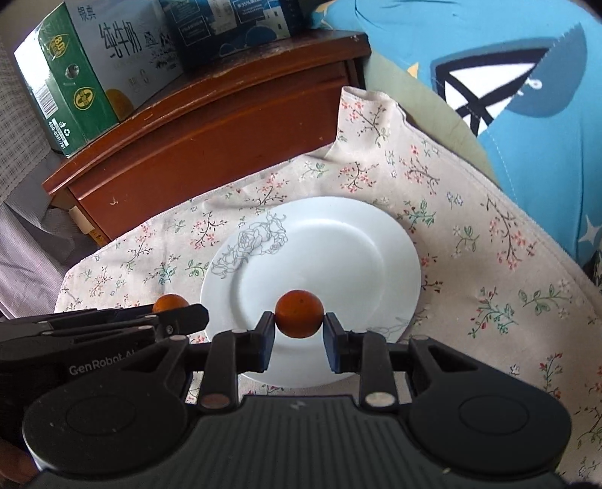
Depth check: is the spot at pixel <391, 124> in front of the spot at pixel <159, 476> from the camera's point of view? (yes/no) no
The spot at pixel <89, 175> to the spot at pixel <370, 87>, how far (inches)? approx. 16.0 inches
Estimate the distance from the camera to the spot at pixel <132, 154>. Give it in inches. approx. 12.3 inches
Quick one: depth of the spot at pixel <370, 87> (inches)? approx. 12.2 inches
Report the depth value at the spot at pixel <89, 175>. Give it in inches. approx. 12.2 inches
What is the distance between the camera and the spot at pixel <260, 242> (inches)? approx. 11.9 inches
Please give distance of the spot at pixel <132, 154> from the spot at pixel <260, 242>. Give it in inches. approx. 8.5 inches
